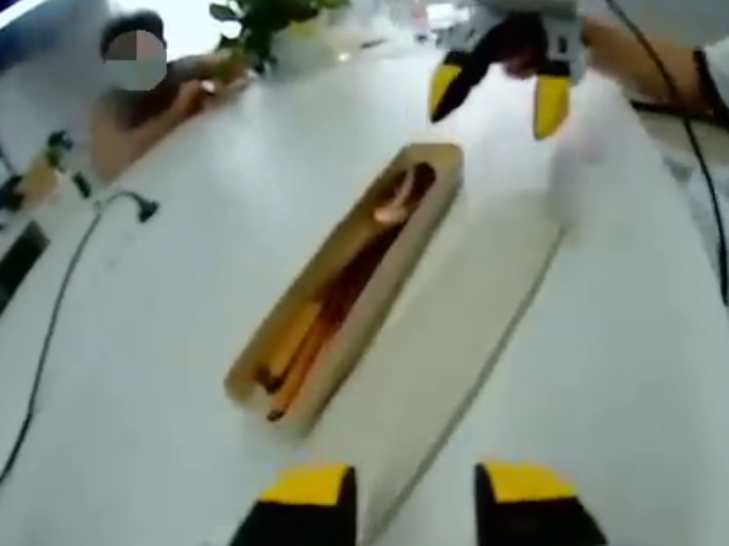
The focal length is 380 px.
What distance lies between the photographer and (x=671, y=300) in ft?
0.50

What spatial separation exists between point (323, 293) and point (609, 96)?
40.8 cm

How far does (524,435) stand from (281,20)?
3.332 feet

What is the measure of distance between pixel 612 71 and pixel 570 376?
0.34m

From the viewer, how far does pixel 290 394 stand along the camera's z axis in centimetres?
17.8

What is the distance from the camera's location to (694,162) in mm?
246

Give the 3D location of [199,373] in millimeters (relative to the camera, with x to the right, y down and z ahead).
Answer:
(-111, 63, 222)

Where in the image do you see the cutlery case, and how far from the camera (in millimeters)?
(350, 282), 217 millimeters

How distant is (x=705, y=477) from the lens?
0.09 meters

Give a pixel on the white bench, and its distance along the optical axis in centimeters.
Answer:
(141, 360), 25.2 centimeters

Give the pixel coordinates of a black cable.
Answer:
(43, 348)

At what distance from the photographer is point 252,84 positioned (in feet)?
3.04

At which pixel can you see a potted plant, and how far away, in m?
(277, 2), 0.742 m

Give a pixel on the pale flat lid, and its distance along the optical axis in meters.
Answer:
(470, 346), 0.177 meters

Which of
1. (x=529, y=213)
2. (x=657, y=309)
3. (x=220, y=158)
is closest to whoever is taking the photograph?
(x=657, y=309)

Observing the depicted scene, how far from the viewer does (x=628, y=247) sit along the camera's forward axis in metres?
0.18

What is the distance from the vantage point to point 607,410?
12.9cm

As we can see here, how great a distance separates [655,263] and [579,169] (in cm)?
11.2

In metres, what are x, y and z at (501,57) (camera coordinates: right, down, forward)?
(0.104, -0.180, 0.252)

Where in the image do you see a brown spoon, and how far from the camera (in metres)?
(394, 206), 0.248 metres

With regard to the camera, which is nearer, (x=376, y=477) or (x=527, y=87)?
(x=376, y=477)

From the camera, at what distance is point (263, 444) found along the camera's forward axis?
0.17 metres

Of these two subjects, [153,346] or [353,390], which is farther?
[153,346]
